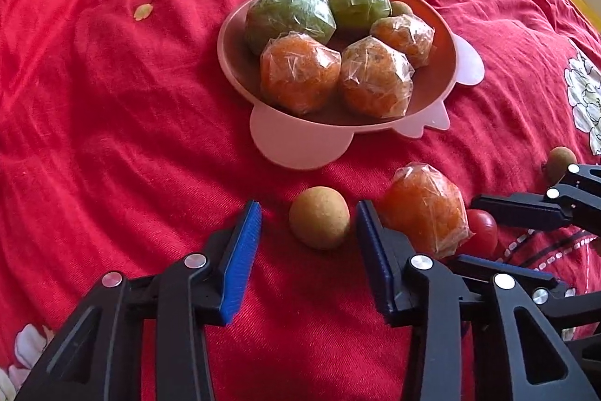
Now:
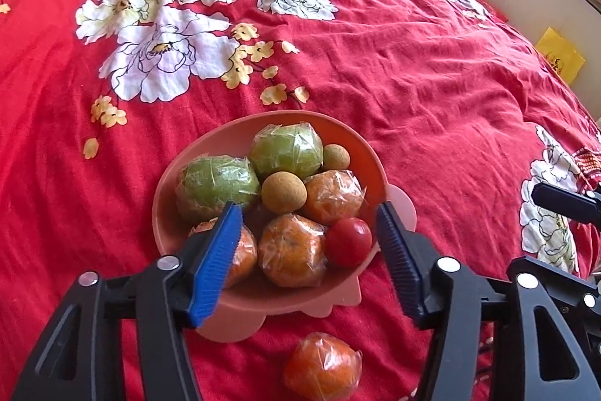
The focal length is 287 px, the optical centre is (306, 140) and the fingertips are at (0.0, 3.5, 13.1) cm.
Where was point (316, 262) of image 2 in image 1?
[404, 74]
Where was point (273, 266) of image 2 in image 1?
[360, 78]
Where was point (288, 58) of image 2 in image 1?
out of view
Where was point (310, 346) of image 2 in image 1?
[416, 171]
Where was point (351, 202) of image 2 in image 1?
[424, 36]
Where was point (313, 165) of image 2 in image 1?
[384, 8]
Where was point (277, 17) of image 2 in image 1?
out of view
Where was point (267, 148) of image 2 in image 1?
out of view
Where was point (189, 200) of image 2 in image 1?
[262, 16]
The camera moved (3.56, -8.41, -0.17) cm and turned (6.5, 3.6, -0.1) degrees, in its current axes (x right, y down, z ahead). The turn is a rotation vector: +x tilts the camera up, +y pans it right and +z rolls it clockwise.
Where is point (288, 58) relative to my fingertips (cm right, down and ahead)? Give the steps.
In image 1: out of view, so can't triangulate
Estimated depth ≈ 25.3 cm
Right of the camera ≈ -1.6 cm
Down from the camera ≈ -7.4 cm
From the fingertips = (right, down, depth) − fingertips = (-1.6, -7.4, 25.3) − (0.0, 3.5, 13.1) = (-1.6, -10.9, 12.2) cm
If I closed now, would that point be between the fingertips? no
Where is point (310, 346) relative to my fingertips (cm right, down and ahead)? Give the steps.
In image 1: (416, 171)
Lens distortion: too large to triangulate
Estimated depth ≈ 12.2 cm
Right of the camera ≈ 0.2 cm
Down from the camera ≈ 10.8 cm
From the fingertips = (right, down, depth) − fingertips = (0.2, 10.8, 12.2) − (0.0, 3.5, 13.1) = (0.2, 7.3, -0.9) cm
If I closed now, would that point be between the fingertips? no
